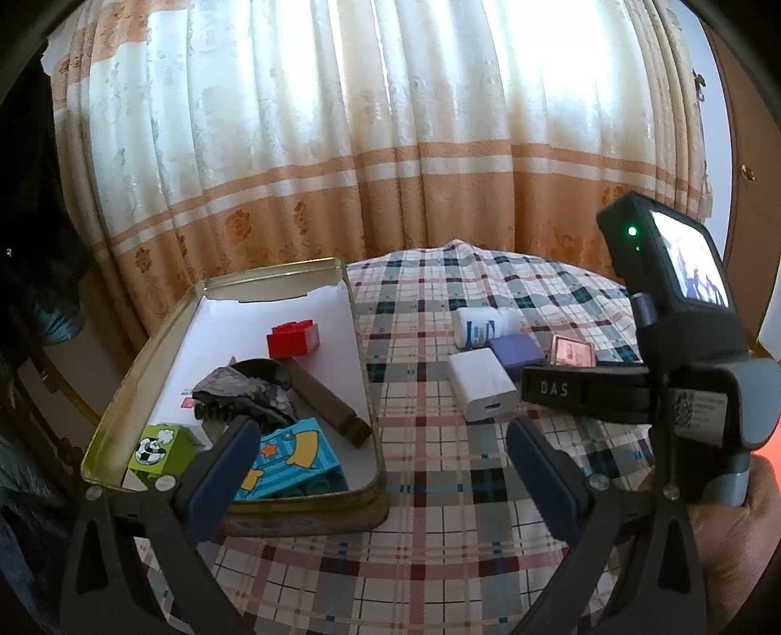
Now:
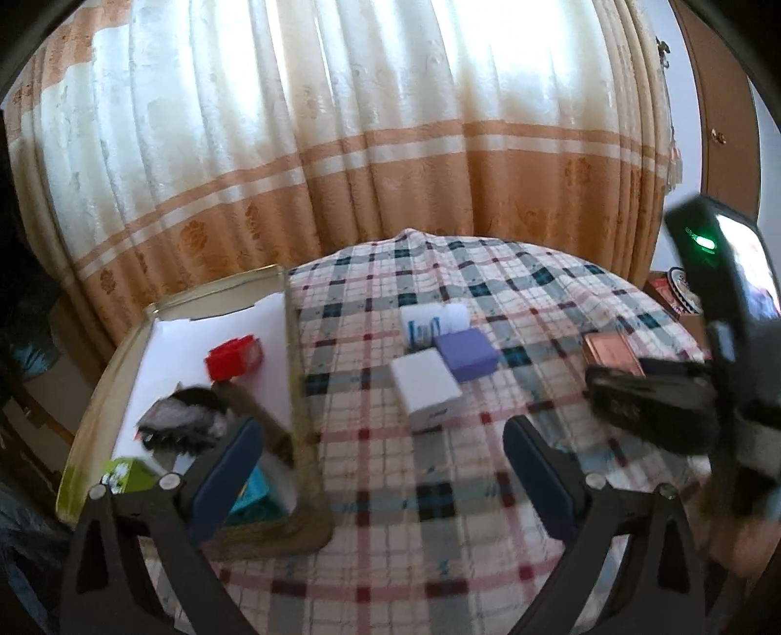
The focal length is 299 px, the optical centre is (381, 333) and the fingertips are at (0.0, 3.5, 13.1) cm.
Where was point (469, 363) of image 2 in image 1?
[521, 364]
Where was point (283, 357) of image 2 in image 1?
[350, 341]
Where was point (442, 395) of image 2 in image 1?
[497, 389]
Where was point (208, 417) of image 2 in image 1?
[270, 390]
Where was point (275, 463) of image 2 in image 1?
[340, 440]
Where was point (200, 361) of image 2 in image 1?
[258, 338]
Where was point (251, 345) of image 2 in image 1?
[312, 328]
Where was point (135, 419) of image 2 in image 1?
[183, 387]
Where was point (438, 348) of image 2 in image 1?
[491, 348]
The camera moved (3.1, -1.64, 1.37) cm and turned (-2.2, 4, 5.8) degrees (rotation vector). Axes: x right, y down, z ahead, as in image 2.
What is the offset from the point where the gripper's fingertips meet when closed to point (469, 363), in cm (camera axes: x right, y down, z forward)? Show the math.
Same point in image 1: (521, 364)
Lens distortion: too large to triangulate
Depth ≈ 20.3 cm
Right of the camera ≈ 6.2 cm
Down from the camera ≈ 2.1 cm
Offset = (right, down, depth) - fingertips = (6.2, 2.1, 20.3) - (0.0, 3.5, 13.1) = (6.2, -1.4, 7.2) cm
Is that point where the fingertips would close? no
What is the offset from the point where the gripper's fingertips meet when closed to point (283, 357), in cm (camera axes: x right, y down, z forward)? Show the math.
Same point in image 1: (350, 341)
Lens distortion: too large to triangulate
Depth ≈ 25.2 cm
Right of the camera ≈ -8.6 cm
Down from the camera ≈ 2.1 cm
Offset = (right, down, depth) - fingertips = (-8.6, 2.1, 25.2) - (0.0, 3.5, 13.1) = (-8.6, -1.4, 12.1) cm
Is that point where the fingertips would close? no
